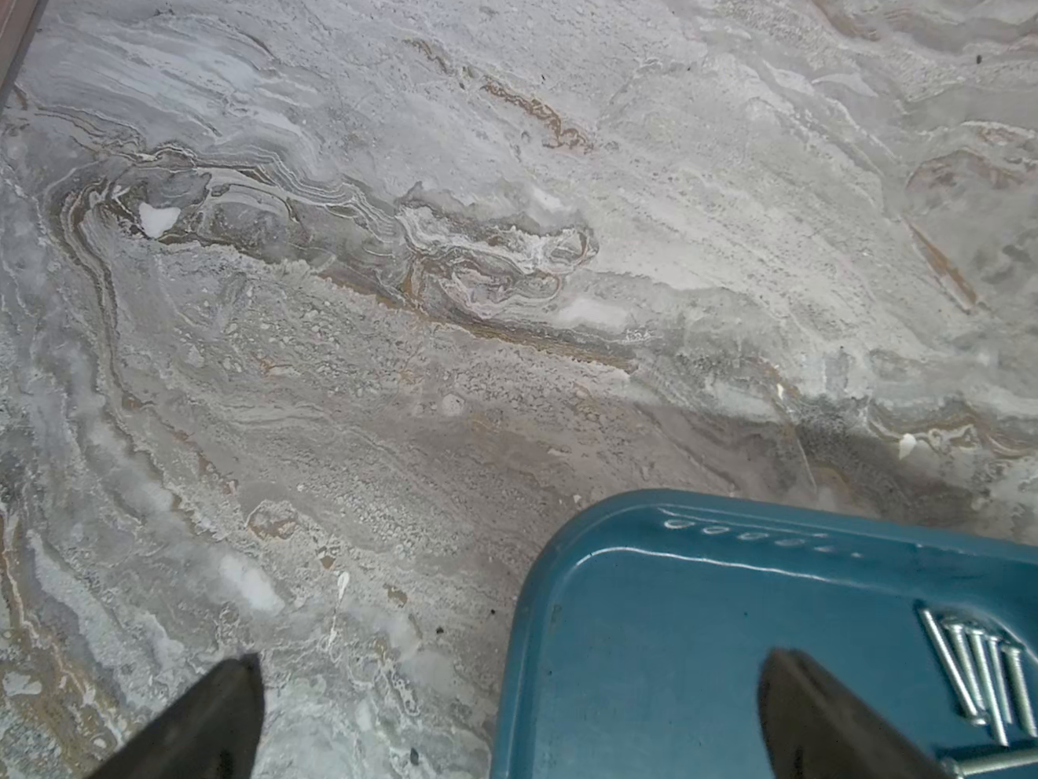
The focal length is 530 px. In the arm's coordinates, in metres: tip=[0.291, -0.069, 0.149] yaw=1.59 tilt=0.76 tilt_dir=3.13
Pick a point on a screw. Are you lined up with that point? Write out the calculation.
Screw: pixel (1014, 652)
Where the gripper would land, going straight down: (502, 596)
Offset right in the picture ~ 0.213 m
Offset up in the picture ~ -0.020 m
Picture right, in the arm's axes = (cos(yaw), sin(yaw)) = (cos(1.59), sin(1.59)) = (-0.019, 1.000)
Picture up, in the arm's axes = (-sin(yaw), cos(yaw)) = (-1.000, -0.019)
Move = offset right * picture right + offset up * picture up = 0.213 * (-0.019, 1.000) + (-0.020) * (-1.000, -0.019) = (0.016, 0.213) m
New position = tip + move = (0.291, -0.069) + (0.016, 0.213) = (0.307, 0.144) m
Distance to move = sqrt(0.016**2 + 0.213**2) = 0.214 m
Lined up (within 0.02 m)? 0.214 >= 0.02, so no
